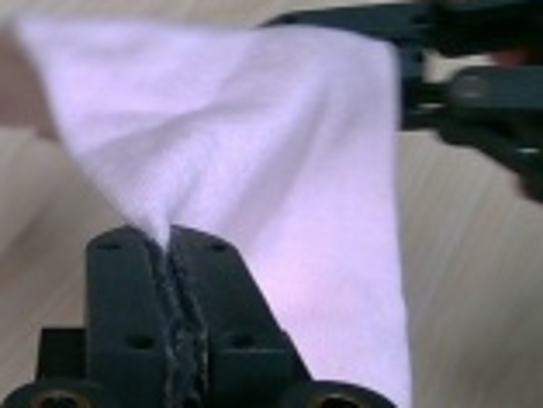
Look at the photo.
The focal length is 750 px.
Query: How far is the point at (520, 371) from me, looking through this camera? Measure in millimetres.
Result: Roughly 334 millimetres
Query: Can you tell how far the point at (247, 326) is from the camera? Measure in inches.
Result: Roughly 3.4 inches
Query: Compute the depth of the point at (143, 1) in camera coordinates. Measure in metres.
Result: Roughly 0.330 metres
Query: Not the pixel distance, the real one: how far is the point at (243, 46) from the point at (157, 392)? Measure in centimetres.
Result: Roughly 10.6 centimetres
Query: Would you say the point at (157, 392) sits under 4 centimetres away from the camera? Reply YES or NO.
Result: NO
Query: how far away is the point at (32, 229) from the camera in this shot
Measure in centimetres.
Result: Roughly 24.6 centimetres
